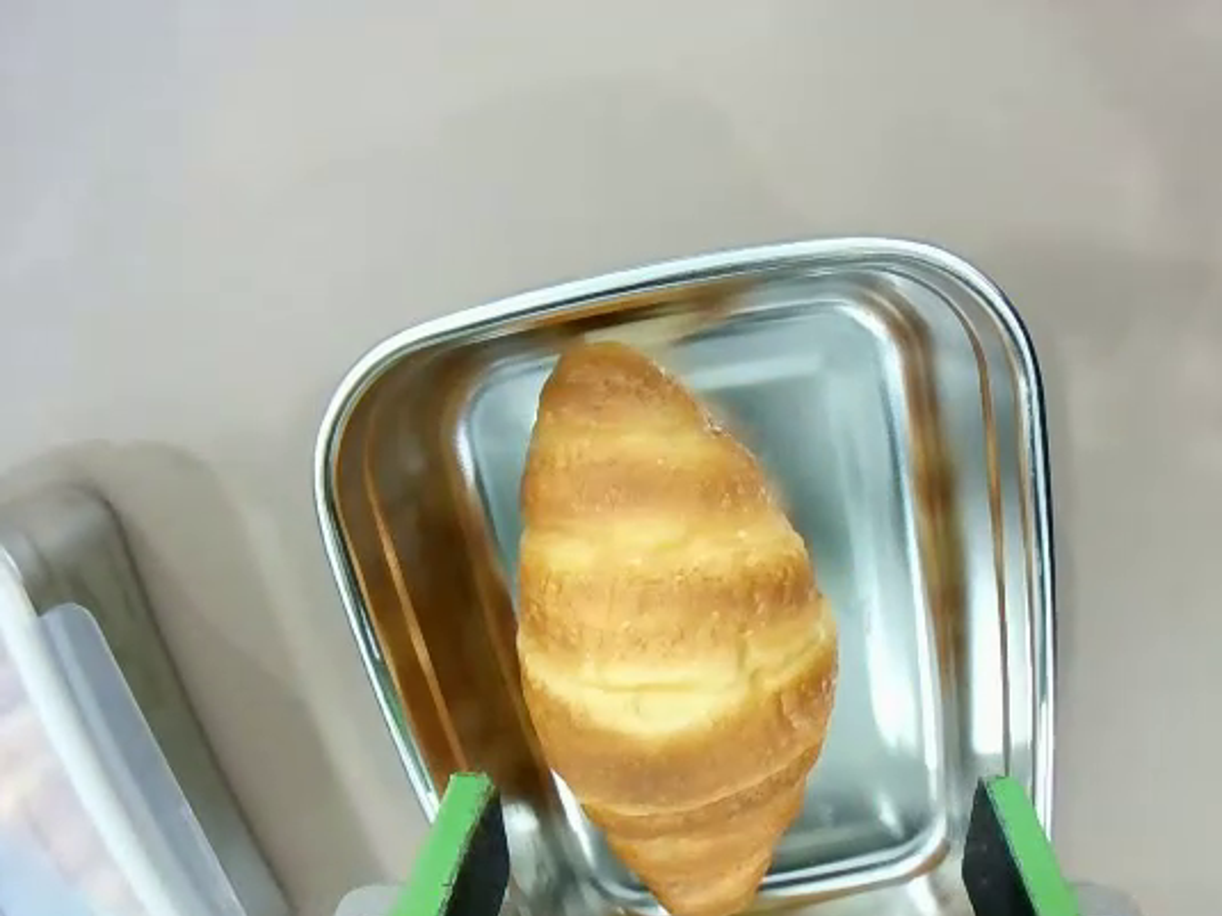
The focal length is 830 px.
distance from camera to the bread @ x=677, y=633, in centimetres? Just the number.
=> 15.0
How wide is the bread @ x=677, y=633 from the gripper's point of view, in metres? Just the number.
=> 0.065
